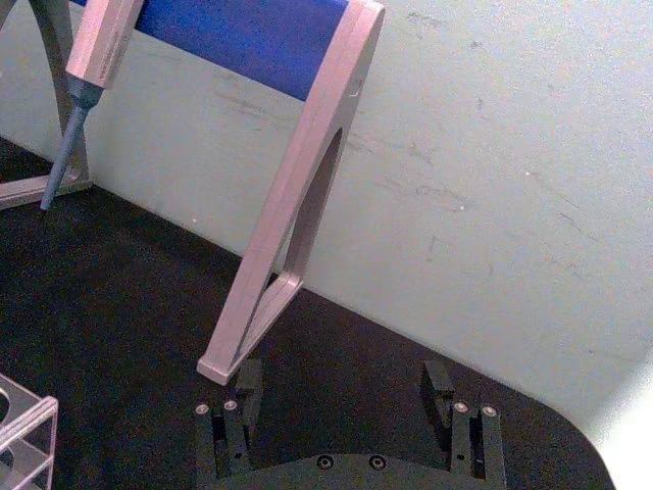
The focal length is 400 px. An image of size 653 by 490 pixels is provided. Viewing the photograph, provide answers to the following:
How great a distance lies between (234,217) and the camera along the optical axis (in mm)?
459

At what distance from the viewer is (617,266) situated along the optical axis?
14.25 inches

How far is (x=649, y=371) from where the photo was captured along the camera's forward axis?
1.257 ft

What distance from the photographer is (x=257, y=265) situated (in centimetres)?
28.0

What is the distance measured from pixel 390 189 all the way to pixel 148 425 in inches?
11.09

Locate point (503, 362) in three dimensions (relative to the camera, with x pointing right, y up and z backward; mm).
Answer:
(188, -123, -419)

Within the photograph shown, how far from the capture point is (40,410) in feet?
0.52

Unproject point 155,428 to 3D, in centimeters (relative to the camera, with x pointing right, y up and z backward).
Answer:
(-10.6, -11.6, -25.2)

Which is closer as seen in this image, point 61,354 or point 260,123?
point 61,354

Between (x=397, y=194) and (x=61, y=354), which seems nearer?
(x=61, y=354)

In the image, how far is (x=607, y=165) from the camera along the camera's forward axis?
0.34m

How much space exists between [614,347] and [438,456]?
0.22m

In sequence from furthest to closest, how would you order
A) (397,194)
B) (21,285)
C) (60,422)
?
(397,194)
(21,285)
(60,422)

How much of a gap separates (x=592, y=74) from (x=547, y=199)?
105mm

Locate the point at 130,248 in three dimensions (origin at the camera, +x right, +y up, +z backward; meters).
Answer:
(-0.195, -0.003, -0.402)

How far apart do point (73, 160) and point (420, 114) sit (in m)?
0.38

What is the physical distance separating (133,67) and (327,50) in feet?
0.92

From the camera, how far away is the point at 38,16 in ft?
1.14

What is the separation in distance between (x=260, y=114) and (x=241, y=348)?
23.3 cm

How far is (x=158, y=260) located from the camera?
401 mm

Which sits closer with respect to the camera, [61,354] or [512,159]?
[61,354]

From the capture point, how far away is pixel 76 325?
11.67 inches

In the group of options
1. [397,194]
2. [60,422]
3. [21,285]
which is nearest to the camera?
[60,422]
